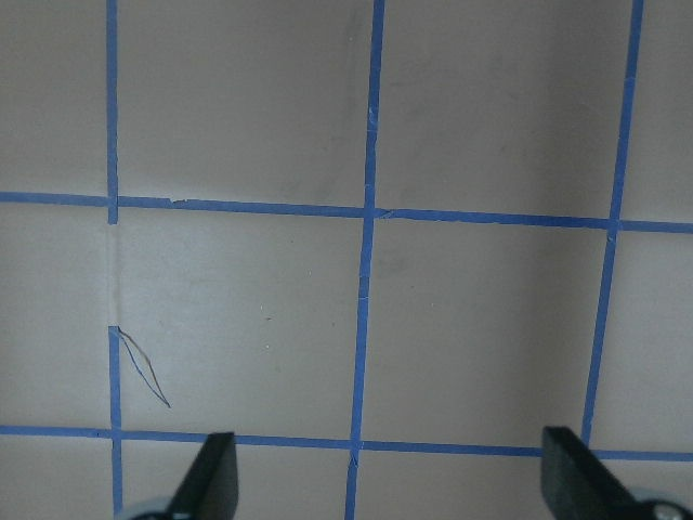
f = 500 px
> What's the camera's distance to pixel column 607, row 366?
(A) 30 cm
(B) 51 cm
B
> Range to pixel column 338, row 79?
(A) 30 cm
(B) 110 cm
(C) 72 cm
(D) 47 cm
D
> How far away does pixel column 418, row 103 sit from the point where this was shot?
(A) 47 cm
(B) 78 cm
A
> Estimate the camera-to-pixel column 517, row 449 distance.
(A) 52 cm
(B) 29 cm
A
